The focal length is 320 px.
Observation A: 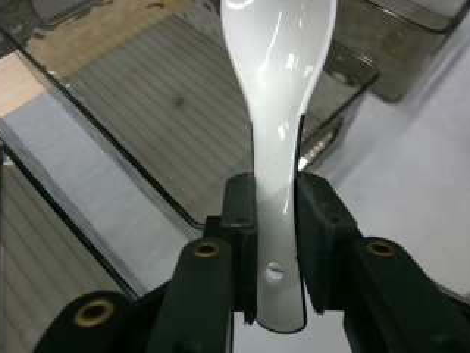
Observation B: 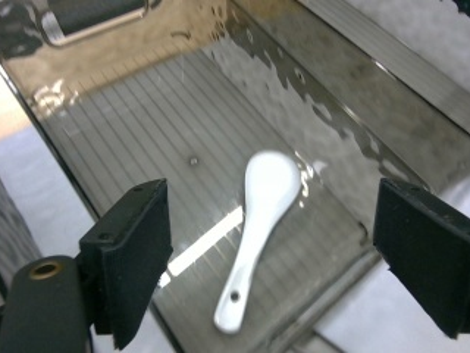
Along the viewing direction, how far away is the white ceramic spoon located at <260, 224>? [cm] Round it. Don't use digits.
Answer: Twenty-two centimetres
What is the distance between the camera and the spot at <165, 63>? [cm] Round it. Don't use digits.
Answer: Twenty-nine centimetres
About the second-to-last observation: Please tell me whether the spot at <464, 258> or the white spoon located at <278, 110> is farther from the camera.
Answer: The spot at <464, 258>
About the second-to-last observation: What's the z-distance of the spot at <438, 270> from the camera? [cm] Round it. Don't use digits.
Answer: Twenty-one centimetres
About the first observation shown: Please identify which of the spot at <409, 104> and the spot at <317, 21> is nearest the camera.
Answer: The spot at <317, 21>
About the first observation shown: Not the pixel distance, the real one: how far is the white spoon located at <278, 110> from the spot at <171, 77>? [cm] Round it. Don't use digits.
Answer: Twenty-three centimetres
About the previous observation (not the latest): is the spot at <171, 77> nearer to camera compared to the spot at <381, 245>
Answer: No
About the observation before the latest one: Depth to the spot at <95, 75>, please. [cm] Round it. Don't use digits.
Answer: Thirty centimetres
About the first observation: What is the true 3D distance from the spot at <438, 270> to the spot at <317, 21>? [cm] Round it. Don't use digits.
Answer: Twenty centimetres
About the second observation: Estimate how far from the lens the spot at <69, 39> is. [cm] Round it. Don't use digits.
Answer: Twenty-five centimetres
